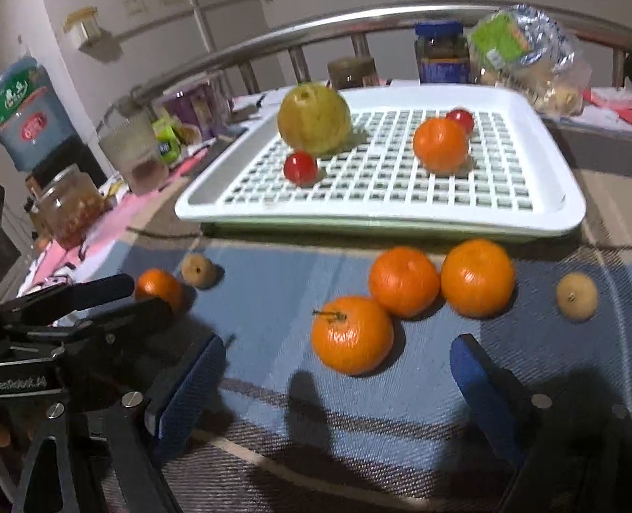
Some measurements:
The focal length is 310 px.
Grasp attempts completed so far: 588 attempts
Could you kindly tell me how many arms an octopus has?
Eight arms

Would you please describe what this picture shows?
A gripper faces a table covered with a plaid cloth, with orange citrus fruits and small brown round items around a white tray of fruit, and jars and packets behind.

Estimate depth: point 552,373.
10.9 centimetres.

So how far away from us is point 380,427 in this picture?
Roughly 12.2 centimetres.

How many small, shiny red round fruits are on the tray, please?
Two

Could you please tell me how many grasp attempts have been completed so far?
588 attempts

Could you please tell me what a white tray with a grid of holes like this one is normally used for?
Holding or draining food

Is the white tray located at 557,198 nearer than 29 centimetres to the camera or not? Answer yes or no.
Yes.

